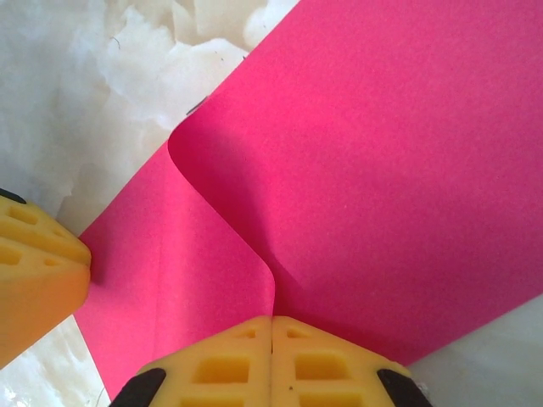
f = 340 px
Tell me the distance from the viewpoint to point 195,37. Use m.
0.110 m or so.
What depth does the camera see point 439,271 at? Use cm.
7.8 cm.
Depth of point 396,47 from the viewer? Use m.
Looks like 0.082 m.
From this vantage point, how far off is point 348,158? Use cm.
Its depth is about 8.7 cm.
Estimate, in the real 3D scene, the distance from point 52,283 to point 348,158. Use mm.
That's roughly 96 mm.
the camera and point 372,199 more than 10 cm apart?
no
